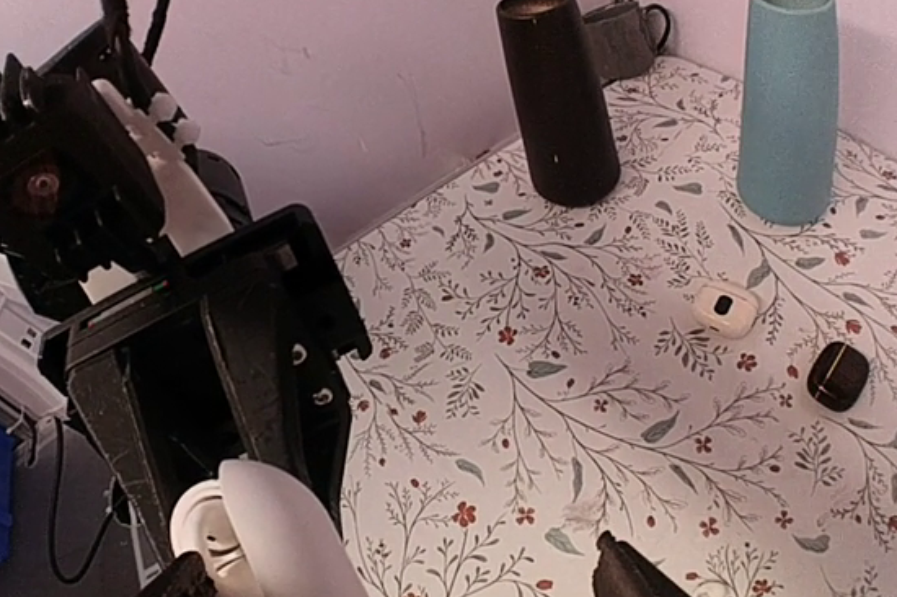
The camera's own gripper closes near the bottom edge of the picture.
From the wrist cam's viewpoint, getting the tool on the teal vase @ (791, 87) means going up.
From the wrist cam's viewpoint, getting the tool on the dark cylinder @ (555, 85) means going up.
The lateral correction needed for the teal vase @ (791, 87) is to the right.
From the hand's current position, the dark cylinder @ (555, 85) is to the right.
